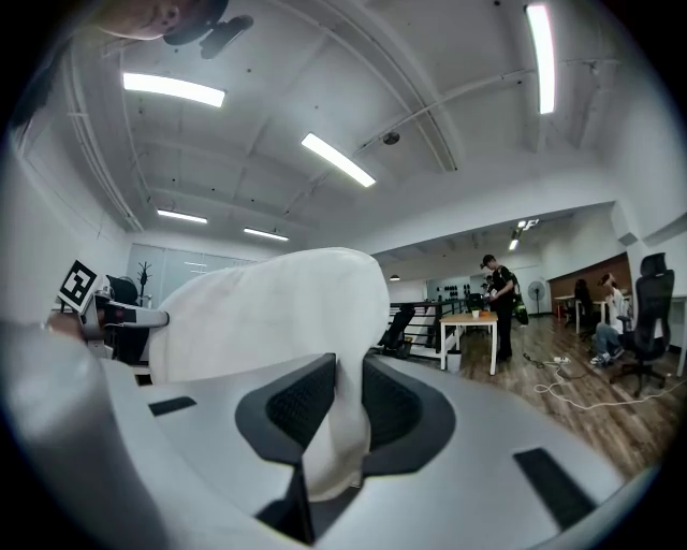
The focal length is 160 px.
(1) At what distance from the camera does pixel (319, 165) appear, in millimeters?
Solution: The estimated depth of pixel (319, 165) from the camera is 2831 mm.
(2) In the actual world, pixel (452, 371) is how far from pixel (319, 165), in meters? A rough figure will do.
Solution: As the crow flies, pixel (452, 371) to pixel (319, 165) is 4.13 m.
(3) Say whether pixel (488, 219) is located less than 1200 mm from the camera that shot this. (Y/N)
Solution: N
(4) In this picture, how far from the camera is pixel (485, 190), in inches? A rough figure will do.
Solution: In camera coordinates, pixel (485, 190) has a depth of 76 in.
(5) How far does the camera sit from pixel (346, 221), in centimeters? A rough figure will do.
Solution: Pixel (346, 221) appears at a camera distance of 420 cm.
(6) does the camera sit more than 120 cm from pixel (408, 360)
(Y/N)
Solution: Y
